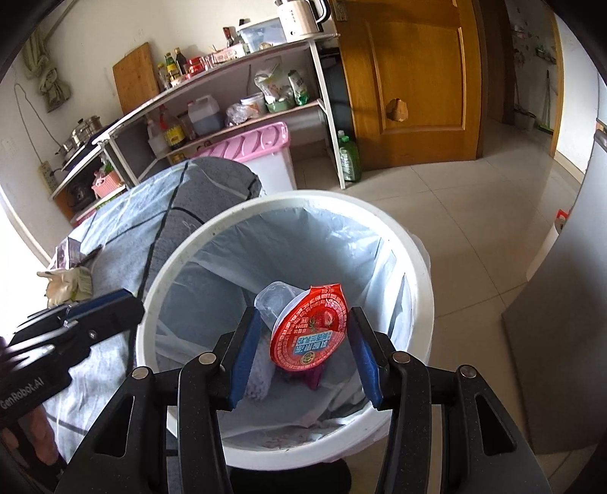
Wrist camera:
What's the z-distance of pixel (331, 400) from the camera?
The camera is 8.6 in from pixel (331, 400).
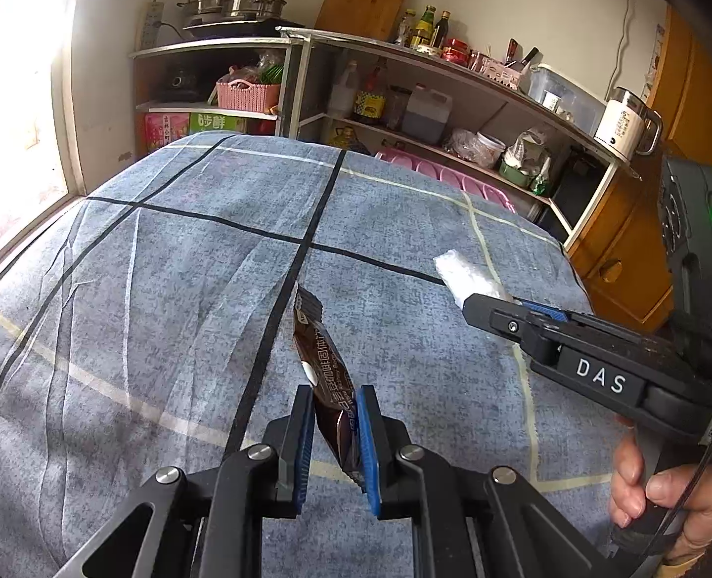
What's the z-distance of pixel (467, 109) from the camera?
The camera is 41.0 in from pixel (467, 109).
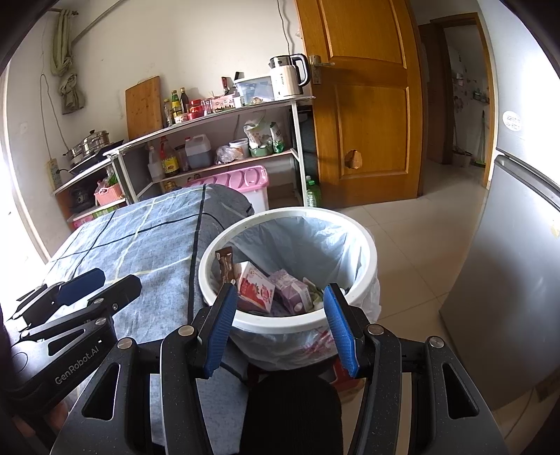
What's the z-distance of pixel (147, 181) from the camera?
The camera is 48.9 in from pixel (147, 181).
